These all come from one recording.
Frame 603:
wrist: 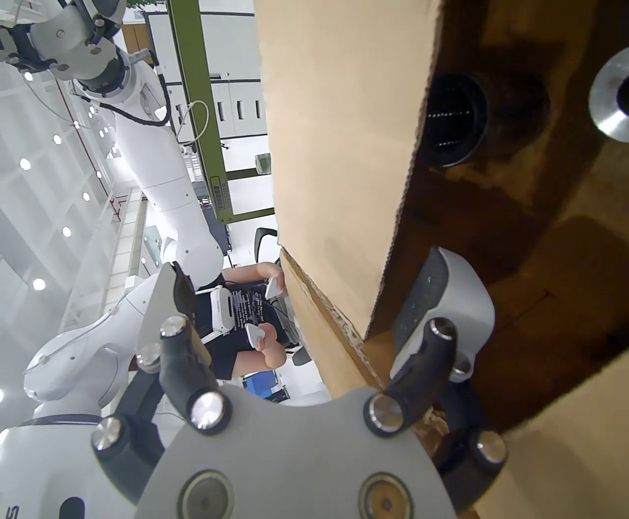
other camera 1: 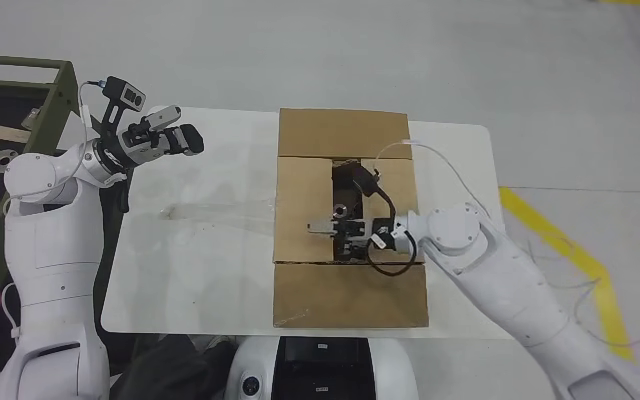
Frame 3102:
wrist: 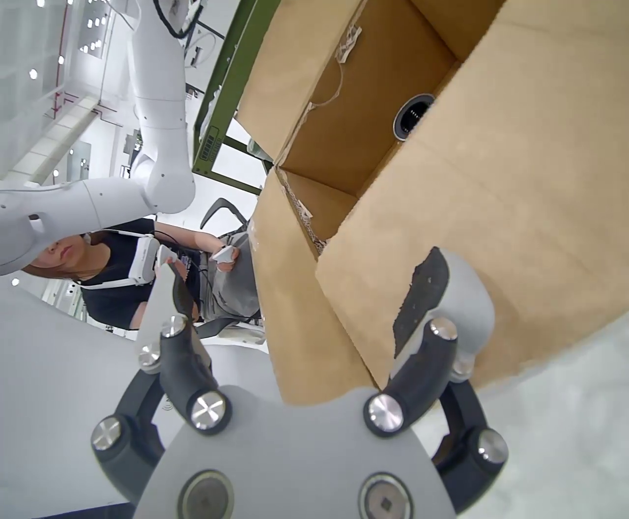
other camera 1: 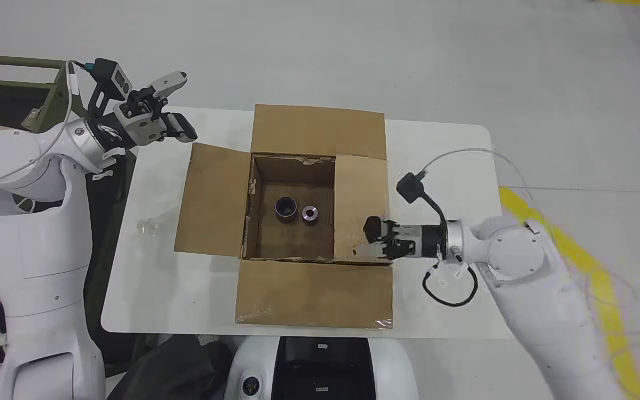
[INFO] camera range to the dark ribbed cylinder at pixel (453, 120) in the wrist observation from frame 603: 125 millimetres
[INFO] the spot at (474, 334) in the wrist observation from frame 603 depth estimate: 74 millimetres
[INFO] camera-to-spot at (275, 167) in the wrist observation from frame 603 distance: 166 millimetres
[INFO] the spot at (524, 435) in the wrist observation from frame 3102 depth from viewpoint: 186 millimetres
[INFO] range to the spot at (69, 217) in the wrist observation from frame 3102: 357 millimetres
